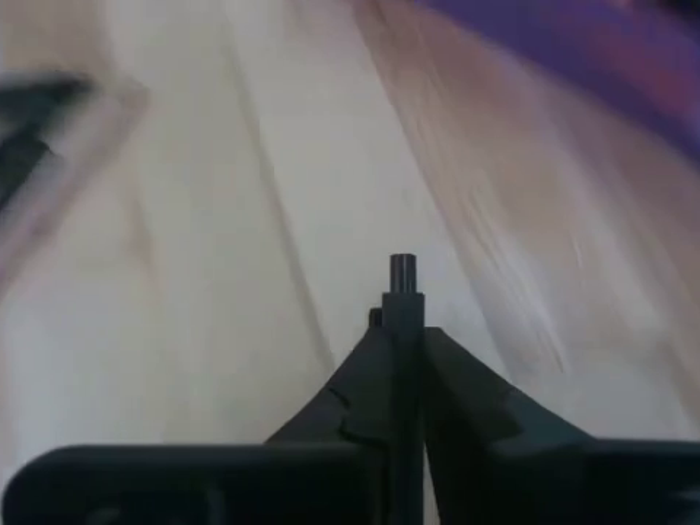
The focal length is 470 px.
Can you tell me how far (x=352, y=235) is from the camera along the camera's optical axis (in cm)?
14.3

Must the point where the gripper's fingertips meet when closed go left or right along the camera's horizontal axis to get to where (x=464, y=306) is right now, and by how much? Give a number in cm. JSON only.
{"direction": "right", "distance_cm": 2.1}

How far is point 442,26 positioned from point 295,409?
13.3 centimetres

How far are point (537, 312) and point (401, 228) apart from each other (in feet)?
0.148

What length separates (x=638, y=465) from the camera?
0.035 metres

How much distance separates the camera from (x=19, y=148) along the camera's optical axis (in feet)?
0.533

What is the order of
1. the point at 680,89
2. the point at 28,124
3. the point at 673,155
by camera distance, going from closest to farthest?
the point at 680,89 → the point at 673,155 → the point at 28,124

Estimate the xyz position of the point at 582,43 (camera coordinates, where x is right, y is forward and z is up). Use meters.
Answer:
(0.062, 0.126, 0.059)

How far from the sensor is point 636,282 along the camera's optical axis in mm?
129

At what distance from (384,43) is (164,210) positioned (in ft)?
0.306

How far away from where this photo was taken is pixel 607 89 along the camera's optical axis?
0.135 m

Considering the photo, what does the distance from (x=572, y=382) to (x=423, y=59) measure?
0.365ft

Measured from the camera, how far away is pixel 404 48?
0.527 feet

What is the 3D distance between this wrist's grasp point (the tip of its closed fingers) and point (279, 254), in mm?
53

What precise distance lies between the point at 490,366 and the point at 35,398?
0.132 metres

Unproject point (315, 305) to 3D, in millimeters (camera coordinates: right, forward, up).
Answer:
(-10, 138, -13)

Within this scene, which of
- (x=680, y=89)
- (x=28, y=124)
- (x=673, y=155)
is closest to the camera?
(x=680, y=89)

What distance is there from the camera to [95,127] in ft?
0.534

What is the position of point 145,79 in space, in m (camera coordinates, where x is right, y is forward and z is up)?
(-0.073, 0.170, 0.066)

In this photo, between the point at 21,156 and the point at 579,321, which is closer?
the point at 579,321

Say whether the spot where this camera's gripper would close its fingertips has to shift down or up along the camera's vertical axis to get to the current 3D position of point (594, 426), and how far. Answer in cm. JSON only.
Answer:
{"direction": "down", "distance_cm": 2.3}

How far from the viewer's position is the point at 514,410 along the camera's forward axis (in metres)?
0.067

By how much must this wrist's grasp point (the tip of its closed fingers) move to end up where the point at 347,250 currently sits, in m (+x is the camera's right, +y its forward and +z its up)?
(-0.012, 0.033, 0.023)

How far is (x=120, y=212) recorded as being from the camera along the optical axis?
0.154 meters

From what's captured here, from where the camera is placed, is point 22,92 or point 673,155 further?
point 22,92

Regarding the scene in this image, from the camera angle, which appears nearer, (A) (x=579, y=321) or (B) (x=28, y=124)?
(A) (x=579, y=321)

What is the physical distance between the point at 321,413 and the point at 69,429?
10.7 centimetres
